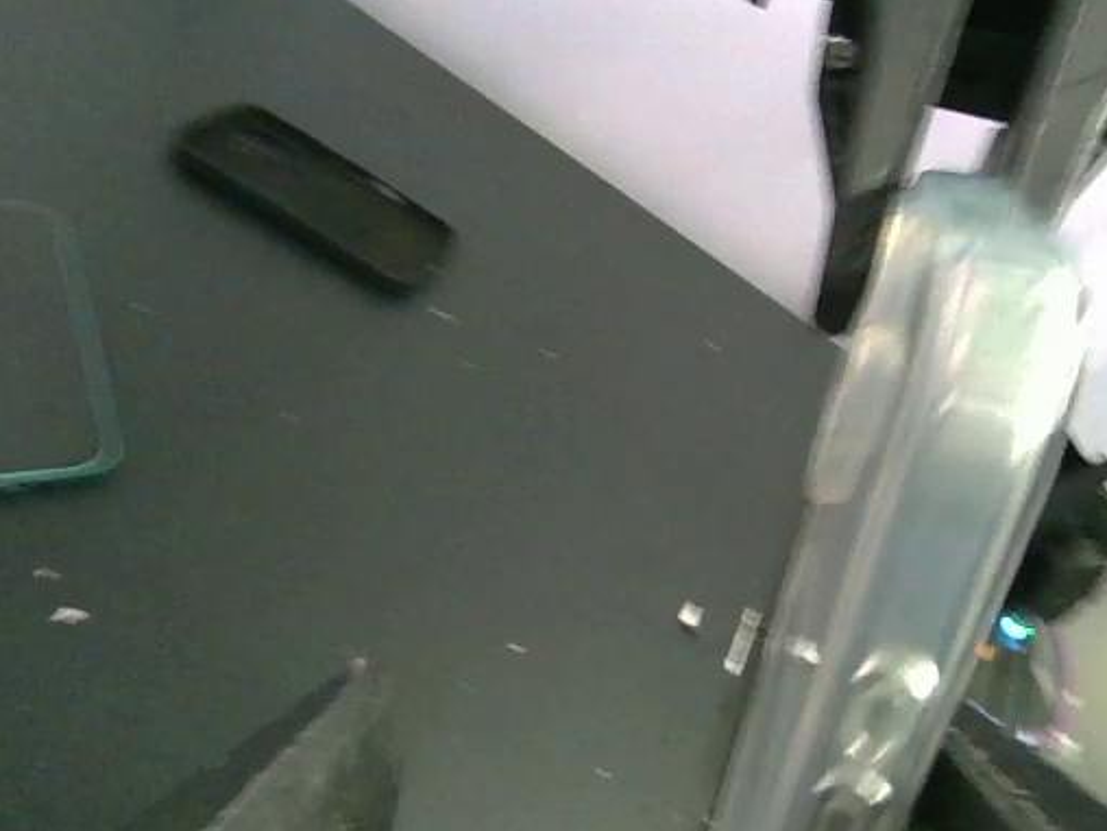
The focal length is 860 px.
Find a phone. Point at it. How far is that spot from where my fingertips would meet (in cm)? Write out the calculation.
Where the fingertips would meet: pixel (633, 718), depth: about 9.6 cm
Phone: pixel (245, 153), depth: about 47.4 cm
Forward = object depth - fingertip depth = 47.4 - 9.6 = 37.8 cm
Right of the fingertips: about -21.4 cm
Down from the fingertips: about -18.3 cm
Straight-line distance = sqrt(forward^2 + right^2 + down^2) = sqrt(37.8^2 + (-21.4)^2 + (-18.3)^2) = 47.1 cm
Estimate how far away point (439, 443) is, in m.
0.409
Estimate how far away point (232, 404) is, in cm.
36.6
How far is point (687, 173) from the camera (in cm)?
71.7
